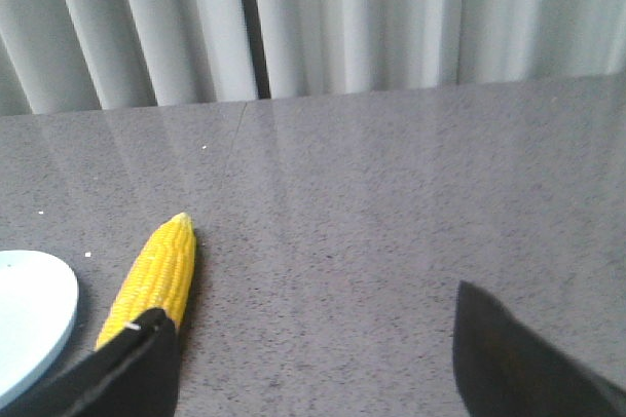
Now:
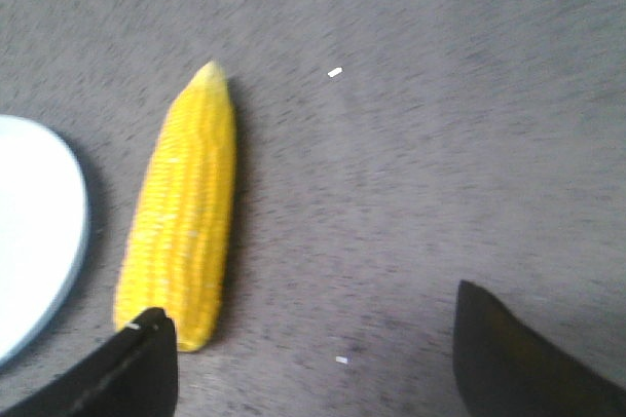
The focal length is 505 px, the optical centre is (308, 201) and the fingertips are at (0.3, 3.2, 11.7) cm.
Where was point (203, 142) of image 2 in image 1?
[173, 249]
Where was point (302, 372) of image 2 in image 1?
[231, 404]
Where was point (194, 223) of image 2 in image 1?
[161, 293]
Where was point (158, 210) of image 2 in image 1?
[137, 284]
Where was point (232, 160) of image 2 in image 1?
[192, 268]
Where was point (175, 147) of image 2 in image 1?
[153, 251]
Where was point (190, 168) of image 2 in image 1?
[163, 262]
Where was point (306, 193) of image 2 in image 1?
[244, 292]
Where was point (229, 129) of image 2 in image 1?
[192, 248]
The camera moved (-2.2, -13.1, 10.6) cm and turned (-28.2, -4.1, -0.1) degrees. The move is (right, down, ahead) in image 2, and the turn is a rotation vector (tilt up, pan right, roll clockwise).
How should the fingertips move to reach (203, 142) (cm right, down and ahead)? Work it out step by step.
In image 1: (173, 249)
Lens distortion: small
With the camera's turn undone = (173, 249) rotated by (28.2, 4.1, 0.1) degrees = (203, -10)
Shift in y = -10 - 142 = -152 px
Pixels from centre = -10 - 201 = -211 px
Depth = (focal length * move down - pixels from centre * move ahead) / shift = (505 * (-13.1) - (-211) * 10.6) / (-152) = (-6615.5 - (-2236.6)) / (-152) = -4378.9 / (-152) = 28.8 cm
Right of the camera = (x - centre x) * depth / focal length = (203 - 308) * 28.8 / 505 = -6.0 cm
Down from the camera = (y - centre y) * depth / focal length = (142 - 201) * 28.8 / 505 = -3.4 cm
Offset = (right, down, depth) - fingertips = (-6.0, -3.4, 28.8) - (0.3, 3.2, 11.7) = (-6.3, -6.6, 17.1) cm
Would closing now pinch that exact spot? no
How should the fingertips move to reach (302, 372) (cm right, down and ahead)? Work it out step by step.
In image 1: (231, 404)
Lens distortion: small
With the camera's turn undone = (231, 404) rotated by (28.2, 4.1, 0.1) degrees = (272, 145)
Shift in y = 145 - 372 = -227 px
Pixels from centre = 145 - 201 = -56 px
Depth = (focal length * move down - pixels from centre * move ahead) / shift = (505 * (-13.1) - (-56) * 10.6) / (-227) = (-6615.5 - (-593.6)) / (-227) = -6021.9 / (-227) = 26.5 cm
Right of the camera = (x - centre x) * depth / focal length = (302 - 308) * 26.5 / 505 = -0.3 cm
Down from the camera = (y - centre y) * depth / focal length = (372 - 201) * 26.5 / 505 = 9.0 cm
Offset = (right, down, depth) - fingertips = (-0.3, 9.0, 26.5) - (0.3, 3.2, 11.7) = (-0.6, 5.8, 14.8) cm
Would closing now pinch that exact spot? no
